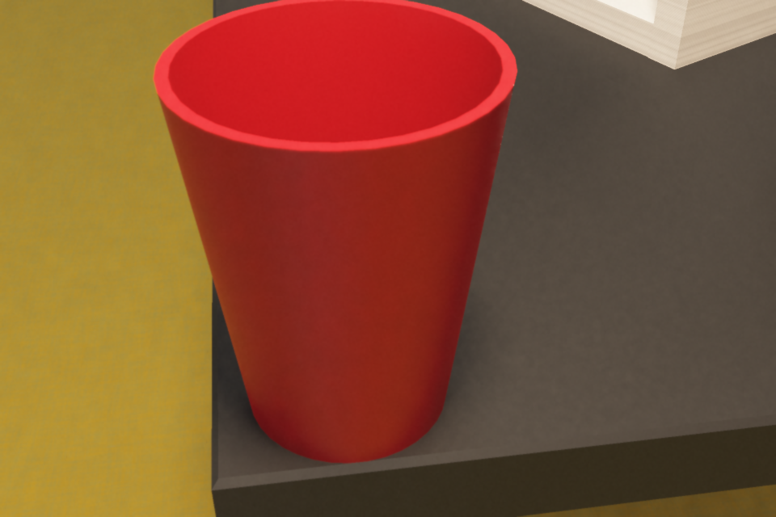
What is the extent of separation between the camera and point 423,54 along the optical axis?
236 mm

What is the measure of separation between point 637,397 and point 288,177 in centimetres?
13.3

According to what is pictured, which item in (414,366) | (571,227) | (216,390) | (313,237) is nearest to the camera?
(313,237)

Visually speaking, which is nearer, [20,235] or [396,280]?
[396,280]

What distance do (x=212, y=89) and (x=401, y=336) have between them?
7.6cm

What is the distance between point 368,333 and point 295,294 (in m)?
0.020

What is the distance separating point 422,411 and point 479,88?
8.3 centimetres

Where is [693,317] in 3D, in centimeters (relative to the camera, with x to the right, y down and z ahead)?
(9.5, 1.8, 29.0)

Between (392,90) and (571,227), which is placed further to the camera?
(571,227)

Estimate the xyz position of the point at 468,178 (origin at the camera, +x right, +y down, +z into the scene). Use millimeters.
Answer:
(17, -17, 194)

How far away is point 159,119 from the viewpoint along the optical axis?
2.117m

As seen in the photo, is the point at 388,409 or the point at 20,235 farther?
the point at 20,235

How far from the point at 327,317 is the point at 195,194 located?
0.129ft

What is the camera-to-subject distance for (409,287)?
0.204 m

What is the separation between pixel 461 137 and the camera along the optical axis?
7.23 inches

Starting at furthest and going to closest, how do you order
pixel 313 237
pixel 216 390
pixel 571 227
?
pixel 571 227 > pixel 216 390 > pixel 313 237

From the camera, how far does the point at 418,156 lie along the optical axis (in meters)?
0.180

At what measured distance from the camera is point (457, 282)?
0.217 meters

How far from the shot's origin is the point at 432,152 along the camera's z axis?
18.1 centimetres

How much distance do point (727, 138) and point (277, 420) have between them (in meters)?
0.238

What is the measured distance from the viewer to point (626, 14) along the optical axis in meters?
0.449

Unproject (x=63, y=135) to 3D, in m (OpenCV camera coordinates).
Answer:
(-0.717, -0.272, 2.059)

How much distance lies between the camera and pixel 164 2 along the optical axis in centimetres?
269.6
